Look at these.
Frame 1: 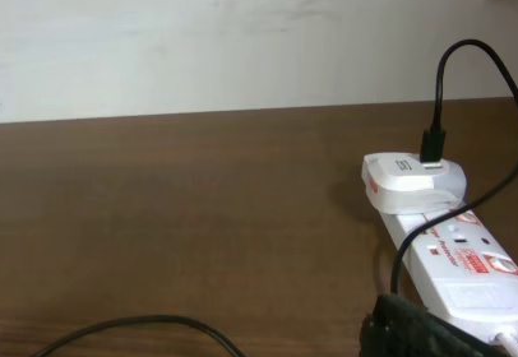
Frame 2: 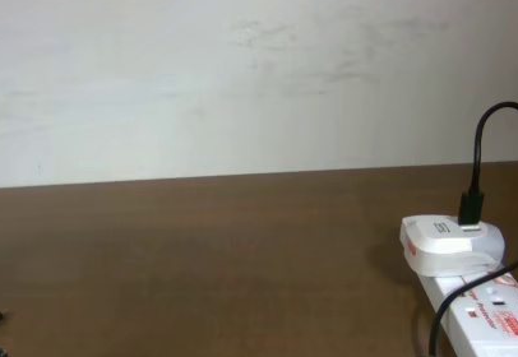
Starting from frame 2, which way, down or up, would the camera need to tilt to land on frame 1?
Down
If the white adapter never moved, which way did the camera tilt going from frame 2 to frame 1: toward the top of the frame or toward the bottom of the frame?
Toward the bottom of the frame
